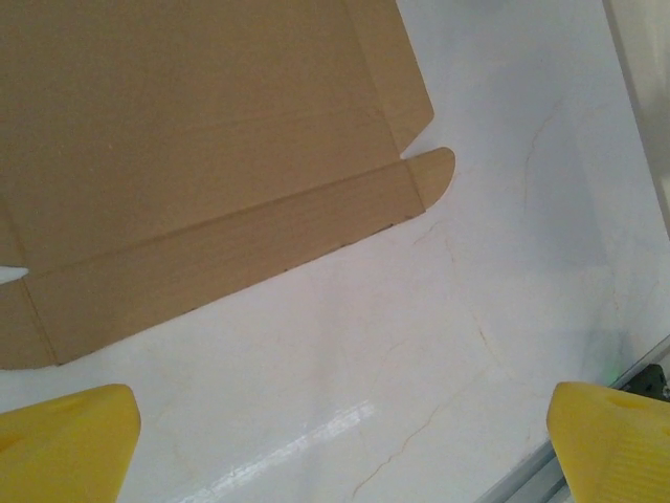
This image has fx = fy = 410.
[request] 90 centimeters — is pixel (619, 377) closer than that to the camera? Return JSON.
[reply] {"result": true}
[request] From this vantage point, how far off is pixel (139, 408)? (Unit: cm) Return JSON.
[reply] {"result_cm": 22.3}
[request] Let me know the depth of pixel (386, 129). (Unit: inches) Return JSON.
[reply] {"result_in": 13.5}
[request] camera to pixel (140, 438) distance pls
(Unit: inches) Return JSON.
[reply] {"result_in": 8.7}
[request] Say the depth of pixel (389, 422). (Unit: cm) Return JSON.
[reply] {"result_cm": 30.4}
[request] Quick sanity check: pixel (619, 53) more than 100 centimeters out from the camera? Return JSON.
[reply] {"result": false}
